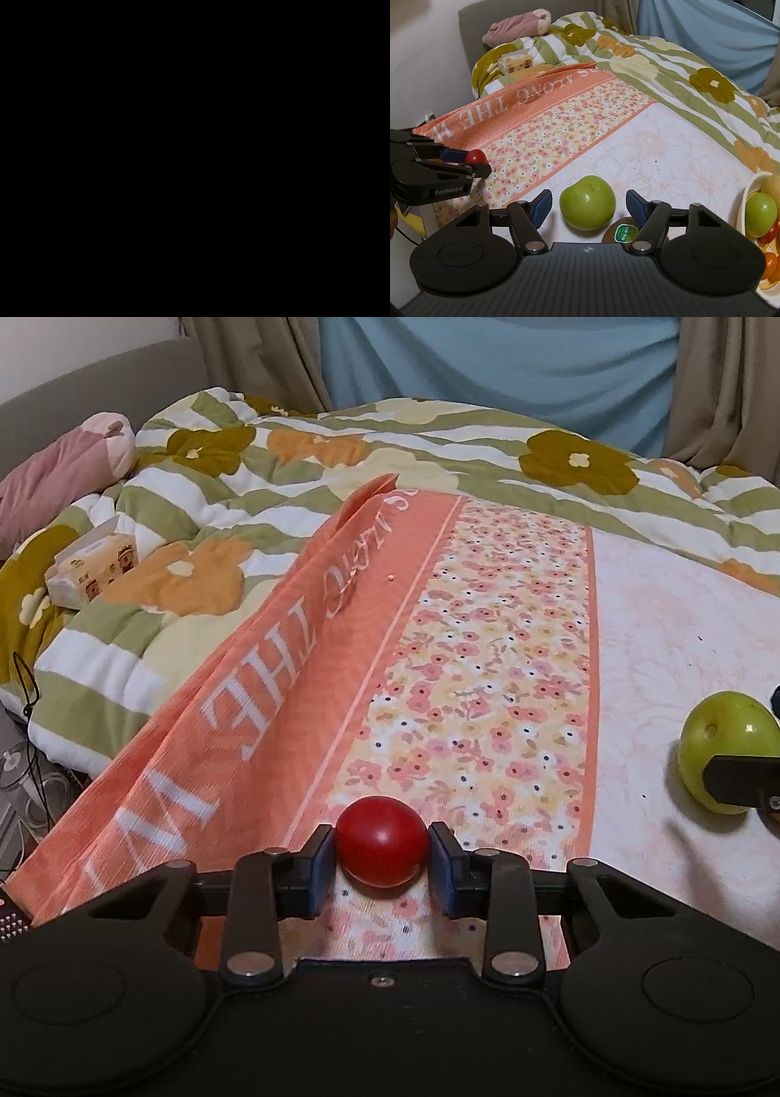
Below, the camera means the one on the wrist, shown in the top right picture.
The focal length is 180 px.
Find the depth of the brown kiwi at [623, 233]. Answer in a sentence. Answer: The estimated depth of the brown kiwi at [623, 233] from the camera is 14 cm.
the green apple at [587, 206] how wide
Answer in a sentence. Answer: The physical width of the green apple at [587, 206] comes out to 5 cm.
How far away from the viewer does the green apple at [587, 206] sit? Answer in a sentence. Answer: Measured from the camera, the green apple at [587, 206] is 15 cm away.
